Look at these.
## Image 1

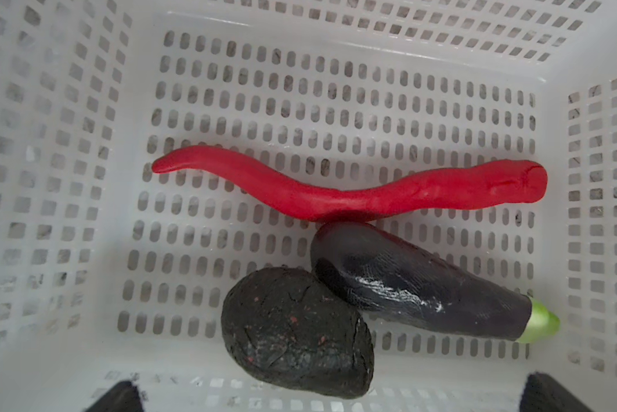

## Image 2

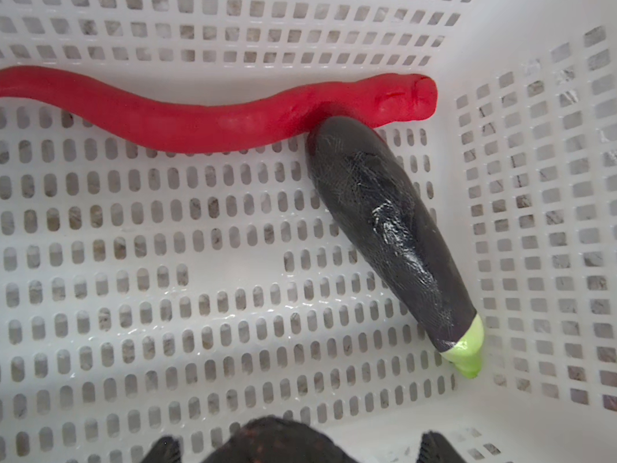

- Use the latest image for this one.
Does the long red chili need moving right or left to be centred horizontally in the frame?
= right
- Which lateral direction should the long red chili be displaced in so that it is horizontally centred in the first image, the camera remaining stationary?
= left
